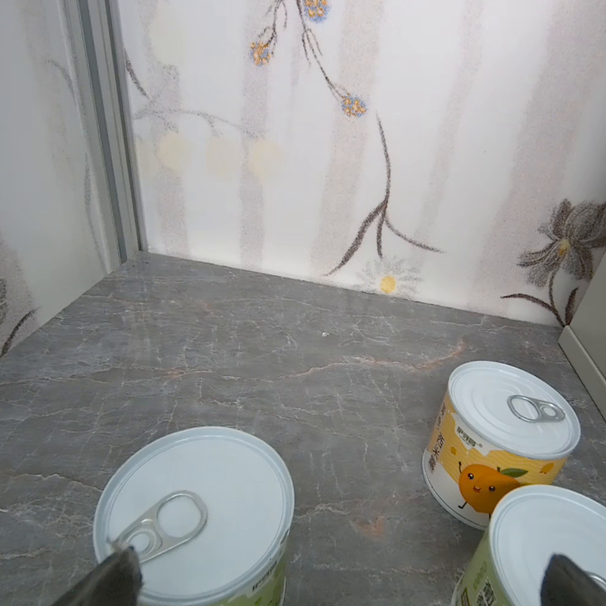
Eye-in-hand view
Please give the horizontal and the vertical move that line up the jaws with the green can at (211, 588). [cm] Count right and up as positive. [-4.2, -4.6]
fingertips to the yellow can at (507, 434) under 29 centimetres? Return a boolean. true
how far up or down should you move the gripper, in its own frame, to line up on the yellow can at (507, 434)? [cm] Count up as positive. -5.4
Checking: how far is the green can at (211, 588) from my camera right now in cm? 13.9
